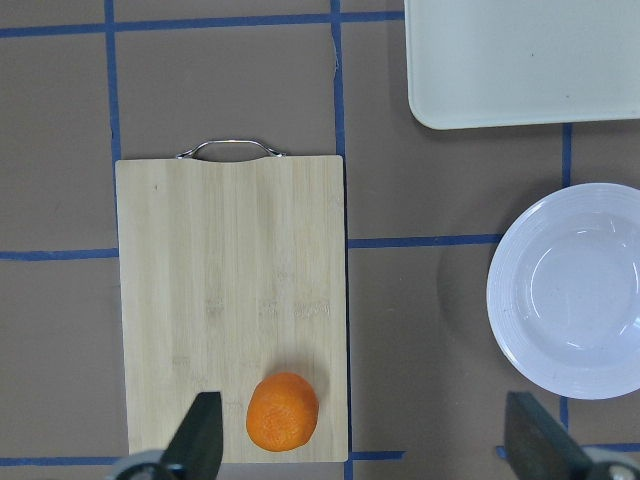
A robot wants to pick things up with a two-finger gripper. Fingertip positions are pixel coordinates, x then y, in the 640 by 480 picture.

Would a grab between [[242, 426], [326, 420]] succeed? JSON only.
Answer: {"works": true}

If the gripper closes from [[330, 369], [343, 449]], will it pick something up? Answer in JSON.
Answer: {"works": false, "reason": "misses"}

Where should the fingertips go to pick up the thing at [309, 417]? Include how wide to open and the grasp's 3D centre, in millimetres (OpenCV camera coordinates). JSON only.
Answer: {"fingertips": [[241, 400], [326, 421]], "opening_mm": 90, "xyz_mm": [-42, 176, 475]}

